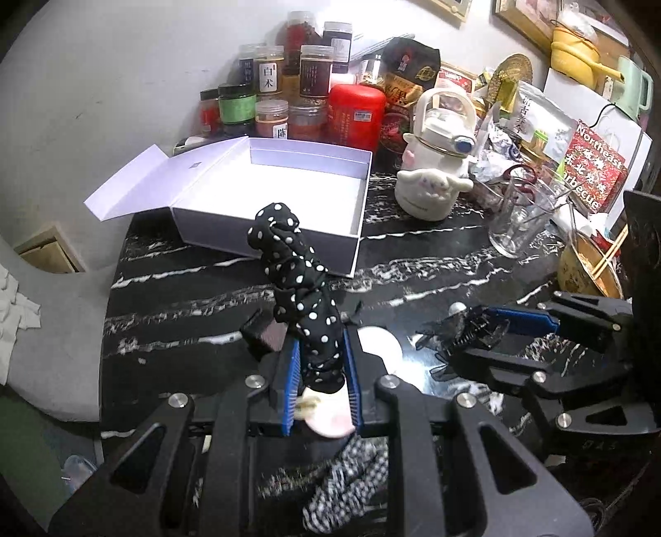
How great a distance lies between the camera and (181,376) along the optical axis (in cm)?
19.3

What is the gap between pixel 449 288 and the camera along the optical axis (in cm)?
28.3

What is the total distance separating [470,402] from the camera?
0.203 ft

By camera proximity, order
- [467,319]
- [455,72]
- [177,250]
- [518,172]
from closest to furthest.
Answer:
[467,319]
[177,250]
[518,172]
[455,72]

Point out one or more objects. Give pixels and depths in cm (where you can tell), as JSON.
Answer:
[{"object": "dark marble table", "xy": [413, 264], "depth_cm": 30.6}, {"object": "white character bottle", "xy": [434, 178], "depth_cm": 28.6}, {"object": "open white box", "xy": [227, 231], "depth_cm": 27.1}, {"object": "red canister", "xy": [355, 116], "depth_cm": 36.9}, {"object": "glass", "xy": [517, 219]}]

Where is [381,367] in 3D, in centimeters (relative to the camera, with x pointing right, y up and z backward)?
(2.2, -3.8, -8.8)

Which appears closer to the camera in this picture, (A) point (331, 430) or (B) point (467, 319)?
(B) point (467, 319)

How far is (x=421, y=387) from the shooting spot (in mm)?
204

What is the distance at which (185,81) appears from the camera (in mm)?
391

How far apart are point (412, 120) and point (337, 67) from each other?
0.619 feet

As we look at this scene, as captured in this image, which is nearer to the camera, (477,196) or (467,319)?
(467,319)

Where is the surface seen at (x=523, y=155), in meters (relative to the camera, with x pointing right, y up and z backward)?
(0.456, 0.248, -0.401)

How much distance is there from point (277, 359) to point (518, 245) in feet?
1.32

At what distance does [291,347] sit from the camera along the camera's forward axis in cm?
10.0

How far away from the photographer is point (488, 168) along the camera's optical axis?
1.187ft

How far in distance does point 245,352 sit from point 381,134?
437mm

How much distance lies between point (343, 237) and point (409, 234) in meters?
0.15

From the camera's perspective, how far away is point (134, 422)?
0.500 feet
